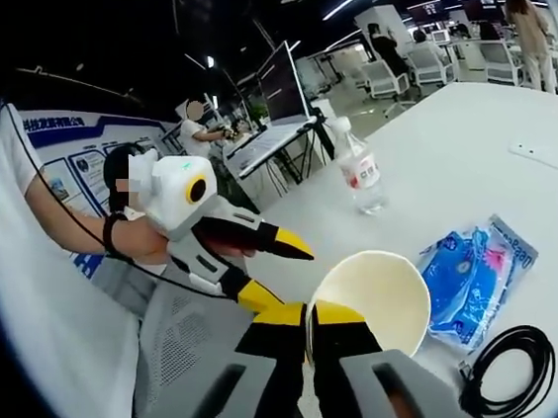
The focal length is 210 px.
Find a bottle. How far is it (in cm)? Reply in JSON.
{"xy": [355, 159], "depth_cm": 30.0}
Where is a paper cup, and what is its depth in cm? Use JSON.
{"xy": [379, 284], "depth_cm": 11.0}
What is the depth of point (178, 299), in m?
0.243
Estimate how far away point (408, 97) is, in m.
2.576
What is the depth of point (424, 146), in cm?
43.4
